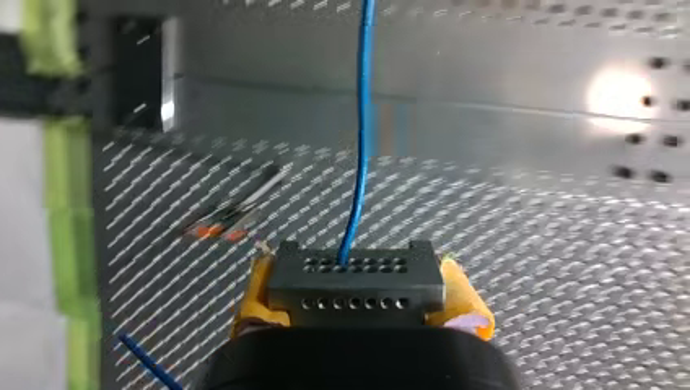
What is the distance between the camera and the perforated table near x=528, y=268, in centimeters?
roughly 46.1 cm
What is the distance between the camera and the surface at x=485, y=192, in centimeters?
roughly 44.5 cm
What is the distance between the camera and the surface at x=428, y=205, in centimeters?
roughly 45.6 cm
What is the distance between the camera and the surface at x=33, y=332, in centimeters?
roughly 56.1 cm
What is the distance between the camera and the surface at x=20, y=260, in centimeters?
roughly 53.5 cm
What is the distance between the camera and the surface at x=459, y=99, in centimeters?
roughly 42.4 cm
